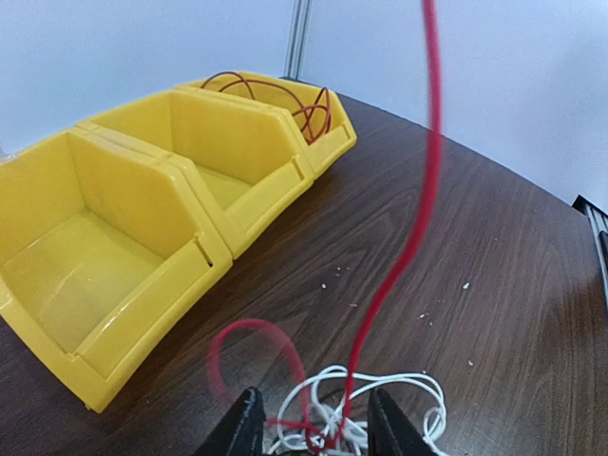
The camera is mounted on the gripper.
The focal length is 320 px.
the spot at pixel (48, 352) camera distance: 9.8 centimeters
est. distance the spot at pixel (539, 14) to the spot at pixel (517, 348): 55.2 centimeters
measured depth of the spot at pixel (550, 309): 24.2 centimeters
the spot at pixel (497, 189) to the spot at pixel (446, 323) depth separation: 19.4 centimeters
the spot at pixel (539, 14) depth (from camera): 36.4 centimeters
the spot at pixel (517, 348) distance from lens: 20.5 centimeters
